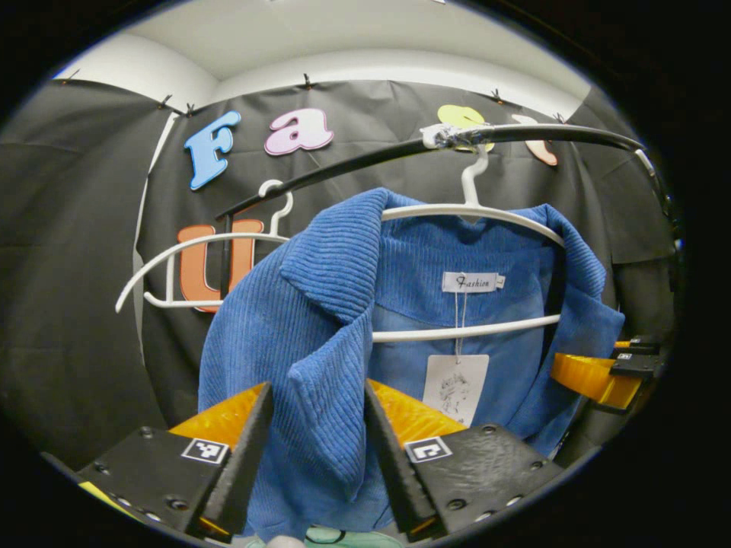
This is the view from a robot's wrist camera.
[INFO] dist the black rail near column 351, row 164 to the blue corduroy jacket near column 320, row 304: 172mm
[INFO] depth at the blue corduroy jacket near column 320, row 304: 114mm
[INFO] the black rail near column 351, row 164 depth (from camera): 217mm
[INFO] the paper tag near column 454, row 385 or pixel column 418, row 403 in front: pixel column 418, row 403
